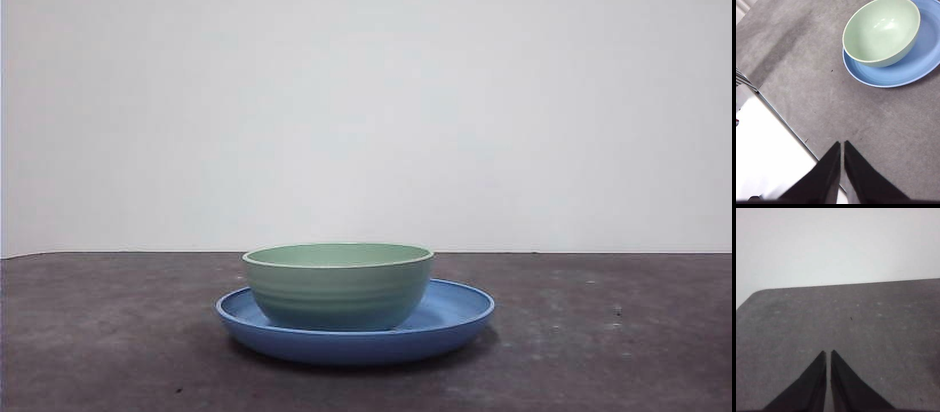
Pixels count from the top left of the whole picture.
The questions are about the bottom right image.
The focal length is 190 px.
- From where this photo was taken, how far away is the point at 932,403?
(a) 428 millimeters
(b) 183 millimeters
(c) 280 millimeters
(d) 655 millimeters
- c
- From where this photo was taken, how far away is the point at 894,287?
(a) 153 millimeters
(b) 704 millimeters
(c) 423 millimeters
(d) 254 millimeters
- b
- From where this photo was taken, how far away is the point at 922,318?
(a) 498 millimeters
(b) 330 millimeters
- a
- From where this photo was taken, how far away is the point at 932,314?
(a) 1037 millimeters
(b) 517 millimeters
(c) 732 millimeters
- b
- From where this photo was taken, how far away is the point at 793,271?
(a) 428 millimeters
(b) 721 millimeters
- b
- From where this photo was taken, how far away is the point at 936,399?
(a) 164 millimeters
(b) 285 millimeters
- b
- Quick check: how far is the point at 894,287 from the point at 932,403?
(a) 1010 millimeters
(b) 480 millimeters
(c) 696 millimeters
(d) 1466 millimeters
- b
